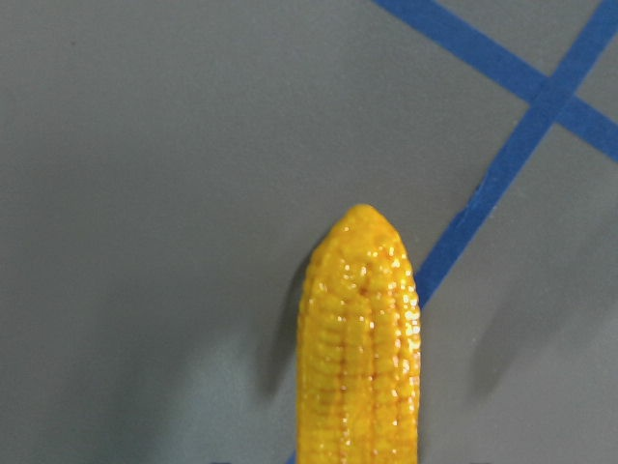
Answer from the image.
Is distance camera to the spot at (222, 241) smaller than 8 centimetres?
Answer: No
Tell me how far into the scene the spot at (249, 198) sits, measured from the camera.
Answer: 15.3 centimetres
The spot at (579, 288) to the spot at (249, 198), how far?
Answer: 12.2 centimetres
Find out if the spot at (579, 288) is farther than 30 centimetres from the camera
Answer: No
